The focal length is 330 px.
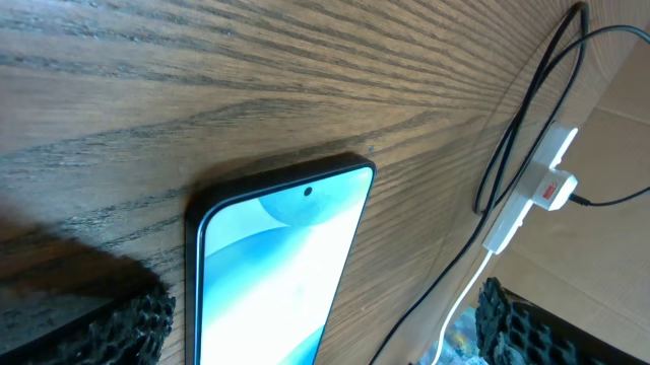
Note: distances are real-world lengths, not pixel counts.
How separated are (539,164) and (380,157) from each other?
395 millimetres

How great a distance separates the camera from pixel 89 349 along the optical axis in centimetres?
6.7

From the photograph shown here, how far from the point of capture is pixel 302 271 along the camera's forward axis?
0.437 feet

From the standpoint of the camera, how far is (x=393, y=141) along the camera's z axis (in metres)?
0.153

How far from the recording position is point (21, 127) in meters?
0.057

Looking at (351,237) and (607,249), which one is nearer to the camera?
(351,237)

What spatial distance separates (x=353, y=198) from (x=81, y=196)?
89mm

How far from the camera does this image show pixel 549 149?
1.426 ft

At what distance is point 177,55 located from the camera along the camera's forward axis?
0.227 feet

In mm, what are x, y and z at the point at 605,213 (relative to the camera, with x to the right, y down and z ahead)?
(619, 67, 722)

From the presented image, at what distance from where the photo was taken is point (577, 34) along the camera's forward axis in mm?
299

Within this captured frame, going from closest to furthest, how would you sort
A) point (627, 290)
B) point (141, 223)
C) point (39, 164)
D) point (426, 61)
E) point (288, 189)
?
point (39, 164), point (141, 223), point (288, 189), point (426, 61), point (627, 290)

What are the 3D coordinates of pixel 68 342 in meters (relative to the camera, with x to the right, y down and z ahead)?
(-0.049, 0.030, 0.062)

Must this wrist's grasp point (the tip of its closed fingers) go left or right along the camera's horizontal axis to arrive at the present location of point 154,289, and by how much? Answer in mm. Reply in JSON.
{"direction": "left", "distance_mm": 46}

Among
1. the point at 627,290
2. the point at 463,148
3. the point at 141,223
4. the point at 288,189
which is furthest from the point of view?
the point at 627,290

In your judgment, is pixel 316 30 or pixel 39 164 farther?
pixel 316 30

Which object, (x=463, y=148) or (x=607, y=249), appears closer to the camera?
(x=463, y=148)

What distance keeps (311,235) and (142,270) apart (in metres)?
0.057

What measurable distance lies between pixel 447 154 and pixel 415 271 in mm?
135

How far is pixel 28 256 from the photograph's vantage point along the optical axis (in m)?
0.068

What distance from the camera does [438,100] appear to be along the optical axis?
0.165 metres

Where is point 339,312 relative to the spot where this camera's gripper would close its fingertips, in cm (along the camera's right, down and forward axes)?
(1.0, 5.0, 11.8)

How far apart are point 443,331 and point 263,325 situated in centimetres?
58.0

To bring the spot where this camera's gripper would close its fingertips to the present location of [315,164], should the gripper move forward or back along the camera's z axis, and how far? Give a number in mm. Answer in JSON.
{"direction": "forward", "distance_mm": 21}

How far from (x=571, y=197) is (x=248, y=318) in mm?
486

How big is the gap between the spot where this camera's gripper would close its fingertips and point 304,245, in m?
0.032

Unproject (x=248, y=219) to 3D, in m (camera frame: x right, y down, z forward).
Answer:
(-0.023, 0.011, 0.097)
